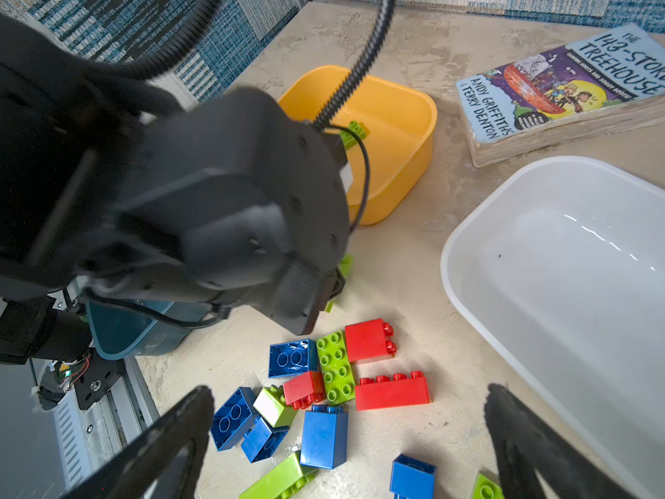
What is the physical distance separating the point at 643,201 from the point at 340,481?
336 mm

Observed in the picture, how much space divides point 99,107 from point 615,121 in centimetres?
42.1

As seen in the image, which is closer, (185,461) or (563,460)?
(563,460)

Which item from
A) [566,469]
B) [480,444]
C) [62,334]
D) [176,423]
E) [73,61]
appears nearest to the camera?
[566,469]

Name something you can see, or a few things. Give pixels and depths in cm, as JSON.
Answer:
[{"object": "white bin", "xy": [581, 280], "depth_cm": 24.2}]

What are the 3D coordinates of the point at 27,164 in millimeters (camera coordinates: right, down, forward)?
(-101, -26, 99)

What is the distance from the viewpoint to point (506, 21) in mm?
412

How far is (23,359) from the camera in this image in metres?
0.39

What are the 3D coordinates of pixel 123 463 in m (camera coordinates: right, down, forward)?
(-0.048, 0.046, 0.068)

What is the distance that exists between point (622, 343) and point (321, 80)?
1.523 feet

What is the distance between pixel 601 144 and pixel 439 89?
0.21m

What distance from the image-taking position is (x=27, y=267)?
0.10 m

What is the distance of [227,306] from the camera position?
0.18 m

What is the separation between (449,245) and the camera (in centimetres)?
23.8

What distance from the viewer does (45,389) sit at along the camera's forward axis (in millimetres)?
450

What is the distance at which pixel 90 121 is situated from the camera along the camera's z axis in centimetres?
11.8

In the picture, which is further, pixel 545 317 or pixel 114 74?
pixel 545 317

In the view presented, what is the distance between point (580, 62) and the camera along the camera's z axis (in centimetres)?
30.4
